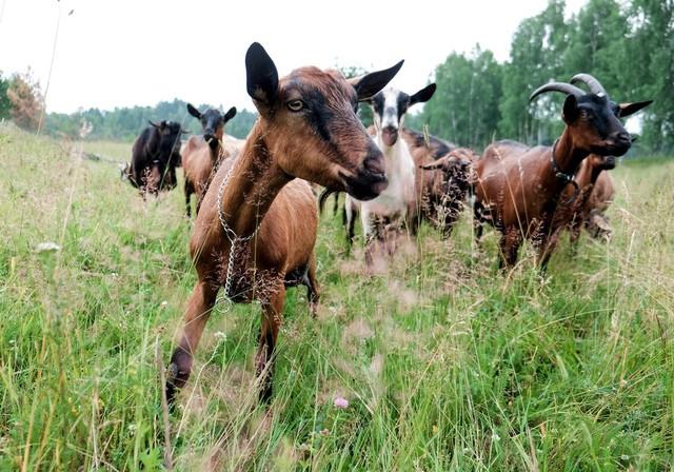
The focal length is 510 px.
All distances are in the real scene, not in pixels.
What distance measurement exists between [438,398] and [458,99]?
54.6 meters

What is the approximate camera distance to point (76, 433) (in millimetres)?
1687

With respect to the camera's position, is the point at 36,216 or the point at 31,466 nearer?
the point at 31,466

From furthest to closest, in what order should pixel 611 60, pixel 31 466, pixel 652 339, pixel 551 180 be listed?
1. pixel 611 60
2. pixel 551 180
3. pixel 652 339
4. pixel 31 466

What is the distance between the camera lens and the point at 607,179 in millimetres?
8297

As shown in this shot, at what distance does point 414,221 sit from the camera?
616 centimetres

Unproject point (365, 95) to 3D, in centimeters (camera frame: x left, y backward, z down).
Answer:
(-18, -313, -87)

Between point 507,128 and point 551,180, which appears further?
point 507,128

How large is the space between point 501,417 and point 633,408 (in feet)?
2.08

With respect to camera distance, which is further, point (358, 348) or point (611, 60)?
point (611, 60)

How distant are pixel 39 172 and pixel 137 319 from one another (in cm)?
191

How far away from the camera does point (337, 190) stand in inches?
94.3

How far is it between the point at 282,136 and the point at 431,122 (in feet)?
195

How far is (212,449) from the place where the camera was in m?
1.89

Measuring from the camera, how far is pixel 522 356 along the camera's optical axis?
10.7ft

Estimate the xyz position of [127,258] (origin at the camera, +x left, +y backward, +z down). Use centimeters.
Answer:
(150, -363, 16)

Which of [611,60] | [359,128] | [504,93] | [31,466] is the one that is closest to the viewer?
[31,466]

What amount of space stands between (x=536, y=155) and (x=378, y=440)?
4.58m

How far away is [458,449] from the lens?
2.24 metres

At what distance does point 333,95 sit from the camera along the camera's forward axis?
8.04 feet

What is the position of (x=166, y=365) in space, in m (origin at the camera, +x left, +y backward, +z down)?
(0.95, -2.83, 0.72)

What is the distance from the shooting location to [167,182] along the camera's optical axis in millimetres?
8594

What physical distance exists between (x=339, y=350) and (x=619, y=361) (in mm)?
1635
